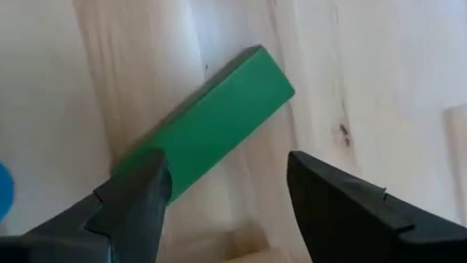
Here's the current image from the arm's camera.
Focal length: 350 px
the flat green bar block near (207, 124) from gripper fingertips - 0.024 meters
